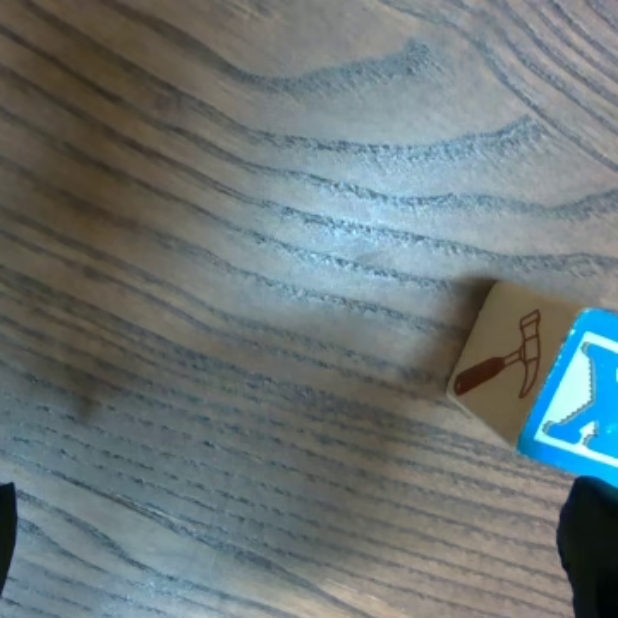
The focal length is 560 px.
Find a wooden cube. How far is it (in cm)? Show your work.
Pixel: (570, 376)
Opposite edges: (540, 459), (601, 311)
Size in the image = √((601 − 540)² + (459 − 311)²) = 160 px
Actual size ≈ 3.0 cm
Distance = focal length × actual size / size in the image = 560 × 3.0 / 160 = 10.5 cm
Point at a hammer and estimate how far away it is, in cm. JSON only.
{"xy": [483, 371], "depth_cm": 12.3}
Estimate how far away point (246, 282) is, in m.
0.124
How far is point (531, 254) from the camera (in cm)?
13.1
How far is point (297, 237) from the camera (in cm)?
12.4
